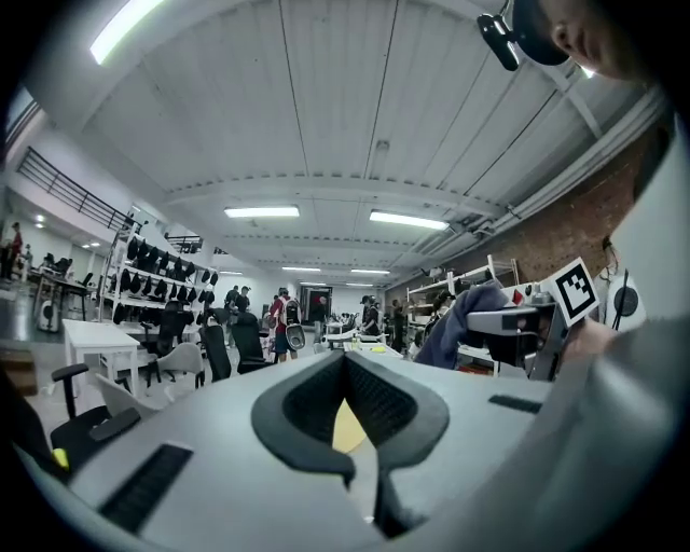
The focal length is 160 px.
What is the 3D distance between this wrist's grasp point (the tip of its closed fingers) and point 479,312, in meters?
0.177

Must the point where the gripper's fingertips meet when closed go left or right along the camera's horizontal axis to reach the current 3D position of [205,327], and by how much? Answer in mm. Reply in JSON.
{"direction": "left", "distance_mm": 1052}

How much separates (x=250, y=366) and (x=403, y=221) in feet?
8.796

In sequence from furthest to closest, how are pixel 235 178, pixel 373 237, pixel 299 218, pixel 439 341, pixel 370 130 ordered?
pixel 373 237
pixel 299 218
pixel 235 178
pixel 370 130
pixel 439 341

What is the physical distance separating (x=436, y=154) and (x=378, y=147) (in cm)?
67.8

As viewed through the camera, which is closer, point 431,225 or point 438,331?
point 438,331

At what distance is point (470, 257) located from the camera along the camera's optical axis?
298.3cm

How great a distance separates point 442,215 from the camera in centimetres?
258.8

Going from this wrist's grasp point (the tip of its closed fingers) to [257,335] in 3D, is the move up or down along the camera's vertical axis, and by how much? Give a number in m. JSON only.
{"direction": "down", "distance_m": 0.845}

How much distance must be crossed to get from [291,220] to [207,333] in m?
2.621

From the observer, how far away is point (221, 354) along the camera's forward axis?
1161 millimetres

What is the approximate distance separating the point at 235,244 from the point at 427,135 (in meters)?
4.792

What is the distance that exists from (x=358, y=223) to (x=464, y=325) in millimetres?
3170

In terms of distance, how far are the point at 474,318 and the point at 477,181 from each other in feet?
8.744

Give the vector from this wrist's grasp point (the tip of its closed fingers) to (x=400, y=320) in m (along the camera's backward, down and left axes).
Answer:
(-4.051, 1.241, -1.546)

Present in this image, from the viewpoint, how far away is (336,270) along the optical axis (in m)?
4.742

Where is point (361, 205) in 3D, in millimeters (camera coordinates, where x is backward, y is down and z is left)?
(-2592, -1120, -317)

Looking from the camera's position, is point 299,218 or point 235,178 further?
point 299,218

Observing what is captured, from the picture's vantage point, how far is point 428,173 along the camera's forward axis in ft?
5.796

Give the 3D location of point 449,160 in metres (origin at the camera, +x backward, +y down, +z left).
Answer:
(-1.524, -1.349, -1.271)

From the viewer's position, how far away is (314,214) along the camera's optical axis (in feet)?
9.557

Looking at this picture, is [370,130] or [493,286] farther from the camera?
[370,130]

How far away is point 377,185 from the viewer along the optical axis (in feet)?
6.472

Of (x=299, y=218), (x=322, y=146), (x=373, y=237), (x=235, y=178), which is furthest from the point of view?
(x=373, y=237)

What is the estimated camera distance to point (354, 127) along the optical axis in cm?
129.2

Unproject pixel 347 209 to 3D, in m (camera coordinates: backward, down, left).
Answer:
(-2.726, -1.094, -0.088)

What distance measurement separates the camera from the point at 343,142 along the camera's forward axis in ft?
4.833
